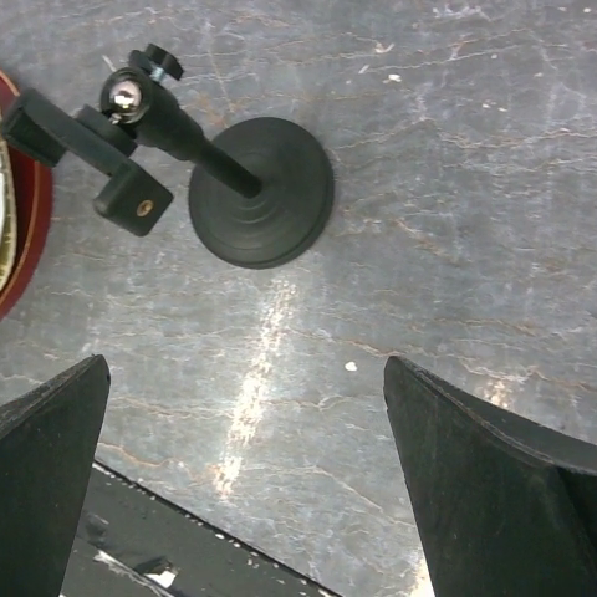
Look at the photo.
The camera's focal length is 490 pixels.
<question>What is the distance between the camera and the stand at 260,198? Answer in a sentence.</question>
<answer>The distance between the lens and the stand at 260,198 is 13.7in.</answer>
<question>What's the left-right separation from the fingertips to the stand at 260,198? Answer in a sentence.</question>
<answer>Measured sideways from the fingers, the position of the stand at 260,198 is 0.4in right.</answer>
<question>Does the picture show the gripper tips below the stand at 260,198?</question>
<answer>Yes.</answer>
